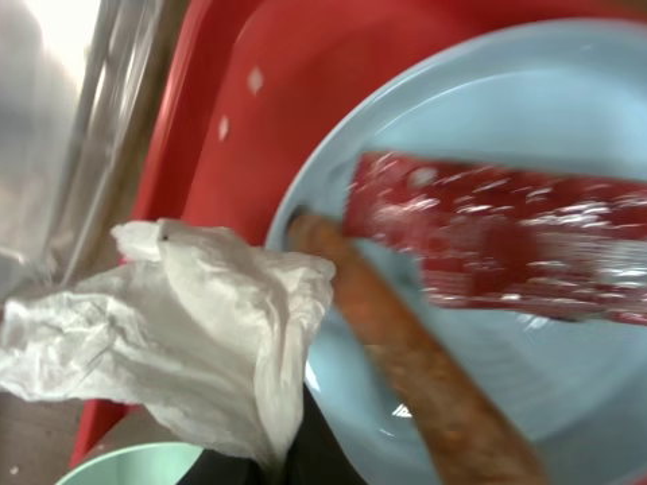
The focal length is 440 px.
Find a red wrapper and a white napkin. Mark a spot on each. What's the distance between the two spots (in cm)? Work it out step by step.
Red wrapper: pixel (549, 244), depth ~ 14.5 cm
White napkin: pixel (177, 336), depth ~ 8.5 cm
Difference across the image ~ 11.1 cm
Depth difference = 14.5 - 8.5 = 6.0 cm
Straight-line distance = sqrt(difference across the image**2 + depth difference**2) = sqrt(11.1**2 + 6.0**2) = 12.6 cm
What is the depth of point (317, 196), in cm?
14.9
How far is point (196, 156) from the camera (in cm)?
15.2
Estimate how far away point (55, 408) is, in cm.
19.1
